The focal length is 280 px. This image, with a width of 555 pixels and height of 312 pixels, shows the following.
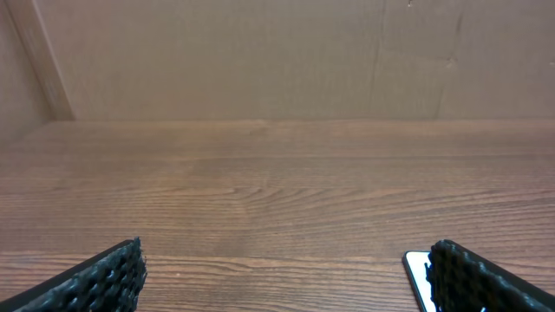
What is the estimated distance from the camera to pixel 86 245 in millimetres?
320

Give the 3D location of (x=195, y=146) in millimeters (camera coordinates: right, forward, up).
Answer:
(-153, 519, 18)

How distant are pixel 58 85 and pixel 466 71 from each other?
85.8cm

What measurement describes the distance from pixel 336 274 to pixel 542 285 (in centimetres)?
19.1

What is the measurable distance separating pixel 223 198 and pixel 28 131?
0.516 m

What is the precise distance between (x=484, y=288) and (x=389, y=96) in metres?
0.569

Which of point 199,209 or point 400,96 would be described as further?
point 400,96

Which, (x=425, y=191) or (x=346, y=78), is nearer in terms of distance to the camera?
(x=425, y=191)

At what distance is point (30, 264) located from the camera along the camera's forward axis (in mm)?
300

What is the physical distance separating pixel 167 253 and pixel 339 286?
18.5cm

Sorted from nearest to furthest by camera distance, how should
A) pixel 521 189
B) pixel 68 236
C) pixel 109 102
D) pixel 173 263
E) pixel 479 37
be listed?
pixel 173 263 < pixel 68 236 < pixel 521 189 < pixel 479 37 < pixel 109 102

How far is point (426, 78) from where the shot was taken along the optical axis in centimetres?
56.6

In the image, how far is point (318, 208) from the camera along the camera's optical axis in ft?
1.201

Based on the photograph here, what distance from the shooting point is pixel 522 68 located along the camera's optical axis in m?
0.548

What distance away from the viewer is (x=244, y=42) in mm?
550

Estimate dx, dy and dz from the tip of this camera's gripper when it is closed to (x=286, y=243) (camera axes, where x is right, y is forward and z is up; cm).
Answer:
(1.0, 22.1, -6.5)

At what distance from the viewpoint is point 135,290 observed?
3.49 inches

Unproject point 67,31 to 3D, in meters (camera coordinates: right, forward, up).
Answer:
(-0.423, 0.558, 0.250)

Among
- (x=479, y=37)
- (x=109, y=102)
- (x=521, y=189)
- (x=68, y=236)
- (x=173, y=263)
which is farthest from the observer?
(x=109, y=102)

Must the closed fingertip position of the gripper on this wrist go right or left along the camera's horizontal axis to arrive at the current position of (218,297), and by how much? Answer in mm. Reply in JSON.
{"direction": "left", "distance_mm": 55}

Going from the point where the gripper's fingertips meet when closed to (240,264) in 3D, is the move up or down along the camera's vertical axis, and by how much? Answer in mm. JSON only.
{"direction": "down", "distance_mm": 79}

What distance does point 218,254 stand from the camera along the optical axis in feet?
1.003

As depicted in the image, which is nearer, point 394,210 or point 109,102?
point 394,210

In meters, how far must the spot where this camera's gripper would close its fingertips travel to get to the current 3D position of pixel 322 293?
0.198

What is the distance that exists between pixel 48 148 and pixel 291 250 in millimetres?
515

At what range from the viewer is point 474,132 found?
542mm

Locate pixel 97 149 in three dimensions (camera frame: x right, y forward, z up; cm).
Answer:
(-33.8, 52.2, 1.3)
